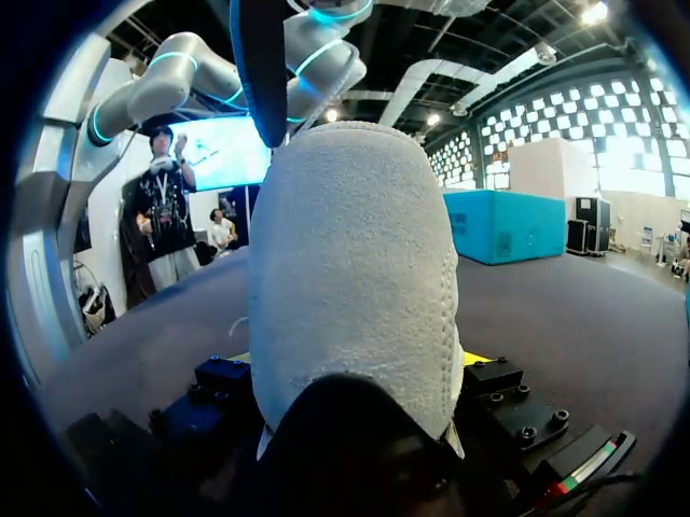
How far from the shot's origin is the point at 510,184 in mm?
4597

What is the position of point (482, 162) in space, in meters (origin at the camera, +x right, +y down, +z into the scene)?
(3.599, -3.024, 5.479)

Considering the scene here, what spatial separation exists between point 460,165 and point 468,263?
7276 mm

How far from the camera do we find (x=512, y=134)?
422.5cm

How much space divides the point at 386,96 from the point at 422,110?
1520 mm

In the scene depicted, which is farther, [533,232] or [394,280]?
[533,232]

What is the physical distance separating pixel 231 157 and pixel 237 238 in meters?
2.352

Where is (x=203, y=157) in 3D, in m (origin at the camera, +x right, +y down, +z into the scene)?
(-1.283, -0.878, 1.379)

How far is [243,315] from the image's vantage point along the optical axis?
0.236 meters

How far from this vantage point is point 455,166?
6446 mm

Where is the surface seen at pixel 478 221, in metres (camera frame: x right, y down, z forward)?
(0.230, -0.085, 0.394)

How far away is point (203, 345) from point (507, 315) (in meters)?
0.303

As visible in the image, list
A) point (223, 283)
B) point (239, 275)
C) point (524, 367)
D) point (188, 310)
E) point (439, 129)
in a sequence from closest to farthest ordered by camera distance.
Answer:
1. point (524, 367)
2. point (188, 310)
3. point (223, 283)
4. point (239, 275)
5. point (439, 129)

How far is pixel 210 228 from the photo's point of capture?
3.304 meters

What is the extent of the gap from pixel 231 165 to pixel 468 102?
21.671ft

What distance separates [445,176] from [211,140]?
23.563ft

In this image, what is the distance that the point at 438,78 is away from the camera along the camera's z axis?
4257 mm

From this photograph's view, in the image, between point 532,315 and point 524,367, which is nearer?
point 524,367

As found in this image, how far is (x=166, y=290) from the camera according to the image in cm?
32.2

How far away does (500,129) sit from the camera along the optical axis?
4543mm

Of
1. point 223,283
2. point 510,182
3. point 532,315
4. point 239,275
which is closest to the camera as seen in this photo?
point 532,315

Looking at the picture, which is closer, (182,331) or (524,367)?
(524,367)

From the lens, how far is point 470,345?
0.526 ft
